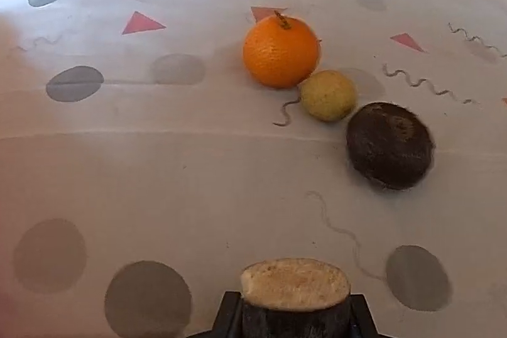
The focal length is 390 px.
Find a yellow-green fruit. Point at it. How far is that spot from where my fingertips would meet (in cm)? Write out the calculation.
Where the fingertips would meet: at (291, 302), depth ≈ 13.1 cm
Yellow-green fruit: at (328, 95), depth ≈ 17.7 cm
Ahead = object depth − fingertip depth = 17.7 − 13.1 = 4.6 cm
Right of the fingertips ≈ 1.7 cm
Down from the fingertips ≈ -8.5 cm
Distance = √(ahead² + right² + down²) = √(4.6² + 1.7² + (-8.5)²) = 9.8 cm
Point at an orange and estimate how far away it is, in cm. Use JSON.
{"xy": [279, 47], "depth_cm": 17.4}
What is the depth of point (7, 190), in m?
0.129
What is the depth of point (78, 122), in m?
0.155
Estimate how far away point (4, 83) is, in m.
0.159
